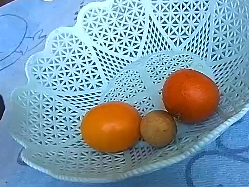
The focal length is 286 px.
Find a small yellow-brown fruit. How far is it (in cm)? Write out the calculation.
Position in the image: (158, 128)
Endpoints: (158, 110), (158, 148)
Apparent size = 148 - 110 = 38 px
True size ≈ 2.5 cm
Distance from the camera = focal length * true size / apparent size = 286 * 2.5 / 38 = 18.8 cm
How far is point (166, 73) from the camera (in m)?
0.25
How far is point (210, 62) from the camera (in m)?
0.24
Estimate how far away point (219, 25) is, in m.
0.23
